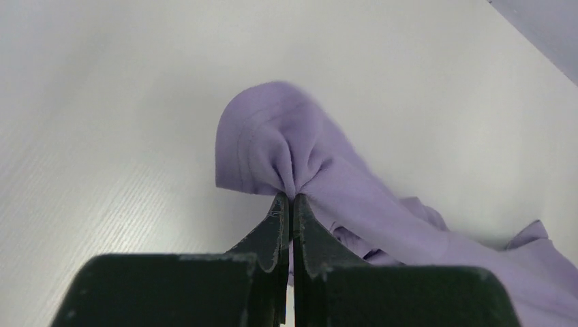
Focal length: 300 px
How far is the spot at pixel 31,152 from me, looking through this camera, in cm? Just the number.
24
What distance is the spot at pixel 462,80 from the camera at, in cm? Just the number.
43
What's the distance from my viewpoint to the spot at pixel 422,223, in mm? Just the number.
334
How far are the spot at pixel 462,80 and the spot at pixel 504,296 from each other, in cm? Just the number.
47
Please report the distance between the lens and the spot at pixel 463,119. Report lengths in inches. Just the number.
17
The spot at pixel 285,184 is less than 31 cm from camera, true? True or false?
True
